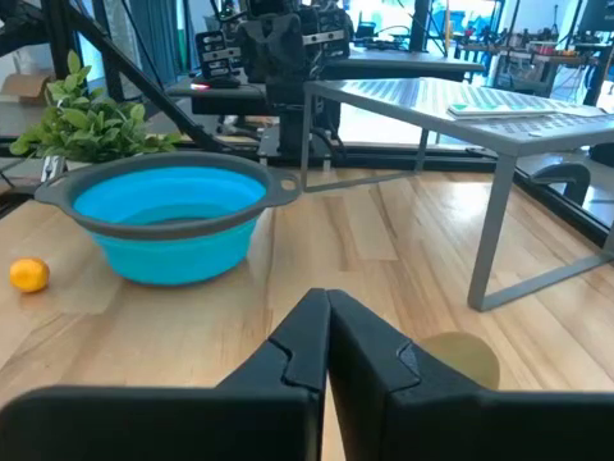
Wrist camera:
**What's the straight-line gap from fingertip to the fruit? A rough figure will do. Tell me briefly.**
Close to 351 mm.

